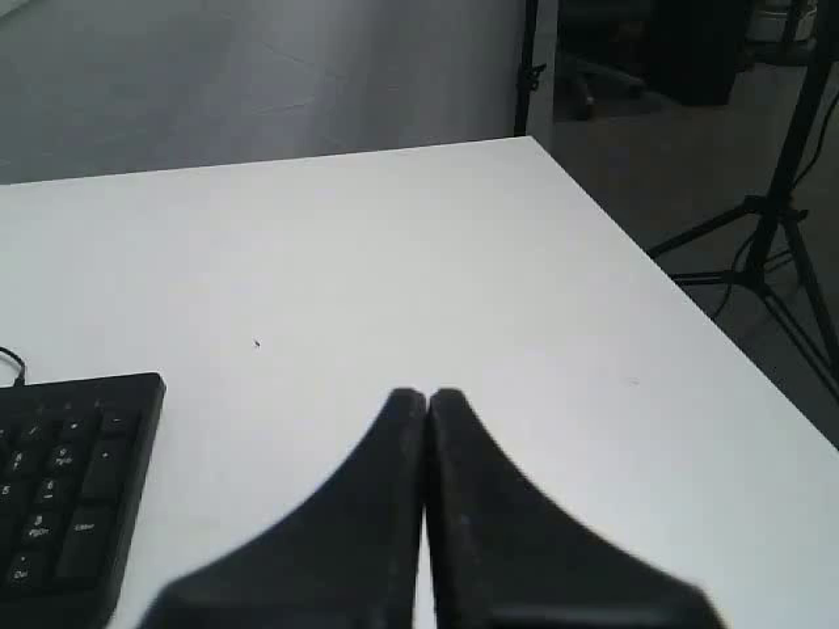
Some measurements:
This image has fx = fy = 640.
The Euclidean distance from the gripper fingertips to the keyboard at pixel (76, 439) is 0.277 m.
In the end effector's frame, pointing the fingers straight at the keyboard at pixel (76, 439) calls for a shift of 0.173 m to the left and 0.114 m down.
